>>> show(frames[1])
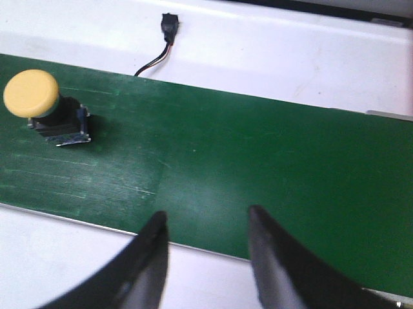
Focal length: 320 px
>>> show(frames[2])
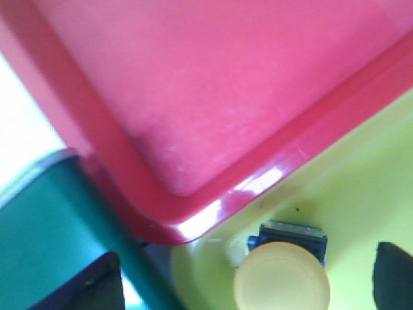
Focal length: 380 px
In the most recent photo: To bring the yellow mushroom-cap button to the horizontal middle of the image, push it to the left.
